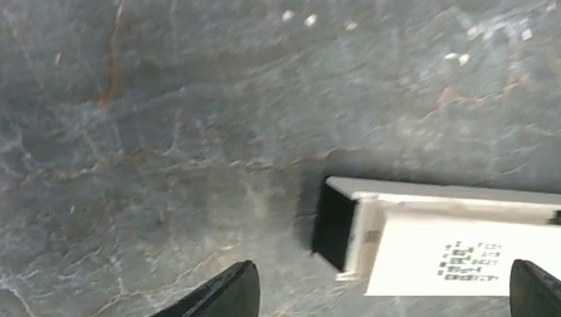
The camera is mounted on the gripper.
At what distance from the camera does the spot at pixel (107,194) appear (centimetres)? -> 15.9 centimetres.
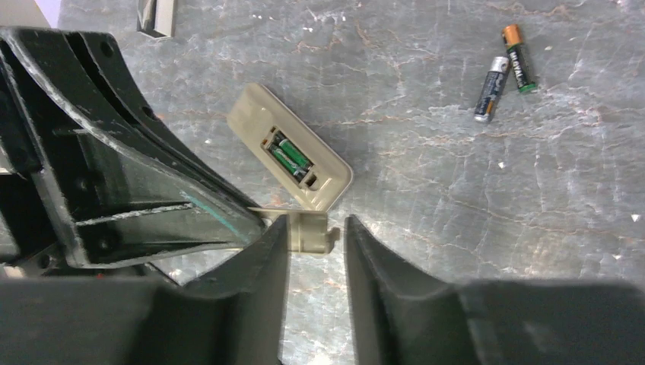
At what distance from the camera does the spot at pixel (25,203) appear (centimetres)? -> 13.2 centimetres.
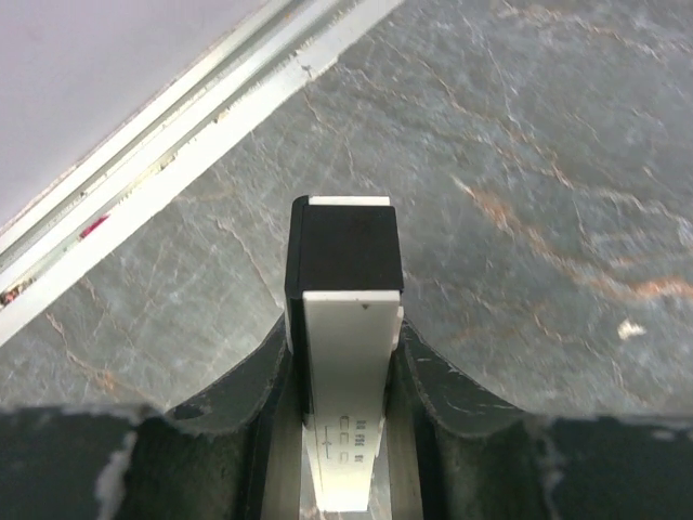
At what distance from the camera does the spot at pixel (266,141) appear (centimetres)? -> 23.2 centimetres.
